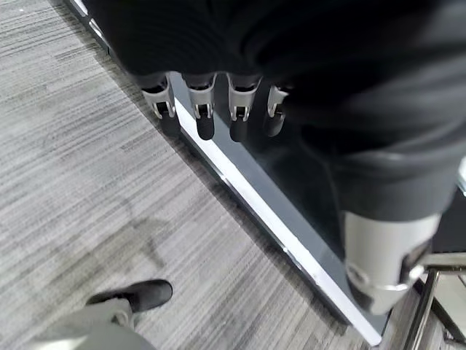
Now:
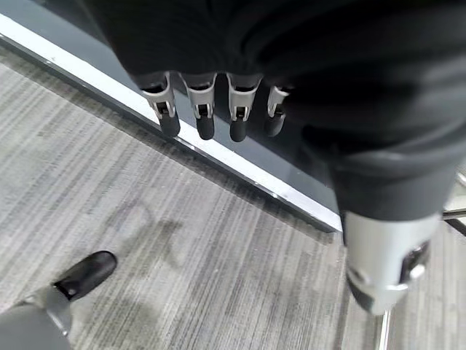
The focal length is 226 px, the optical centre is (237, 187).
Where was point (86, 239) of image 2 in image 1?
[125, 250]
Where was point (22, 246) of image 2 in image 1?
[73, 238]
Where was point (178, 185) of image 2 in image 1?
[218, 226]
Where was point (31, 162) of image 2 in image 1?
[110, 168]
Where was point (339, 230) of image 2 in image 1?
[358, 330]
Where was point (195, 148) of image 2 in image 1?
[248, 203]
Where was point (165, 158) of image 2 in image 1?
[215, 198]
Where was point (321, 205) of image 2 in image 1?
[347, 298]
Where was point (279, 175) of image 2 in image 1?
[315, 253]
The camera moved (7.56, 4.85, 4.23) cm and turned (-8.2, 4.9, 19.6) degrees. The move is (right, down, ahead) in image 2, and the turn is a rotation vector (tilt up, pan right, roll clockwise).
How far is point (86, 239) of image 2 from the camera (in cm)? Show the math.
In image 1: (125, 250)
Lens distortion: small
Without the rotation = (125, 250) rotated by (8.2, -4.9, -19.6) degrees = (128, 255)
Shift in x = 128 - 86 = 42 px
Pixels from centre = 128 - 237 = -109 px
Depth = (focal length * move right - pixels from centre * move ahead) / shift = (226 * 7.56 - (-109) * 4.23) / 42 = (1708.56 - (-461.07)) / 42 = 2169.63 / 42 = 51.7 cm
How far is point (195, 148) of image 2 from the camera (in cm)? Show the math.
In image 1: (248, 203)
Lens distortion: small
Without the rotation = (248, 203) rotated by (8.2, -4.9, -19.6) degrees = (228, 170)
Shift in x = 228 - 195 = 33 px
Pixels from centre = 228 - 237 = -9 px
Depth = (focal length * move right - pixels from centre * move ahead) / shift = (226 * 7.56 - (-9) * 4.23) / 33 = (1708.56 - (-38.07)) / 33 = 1746.63 / 33 = 52.9 cm
